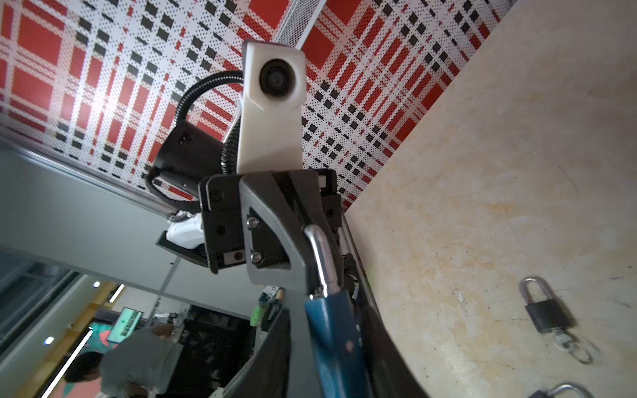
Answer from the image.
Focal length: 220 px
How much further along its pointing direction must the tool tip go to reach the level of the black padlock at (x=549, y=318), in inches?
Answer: Close to 4 inches.
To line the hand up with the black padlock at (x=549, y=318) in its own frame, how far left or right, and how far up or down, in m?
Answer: The gripper should go 0.27 meters right and 0.15 meters down.
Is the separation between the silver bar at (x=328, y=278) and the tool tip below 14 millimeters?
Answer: No
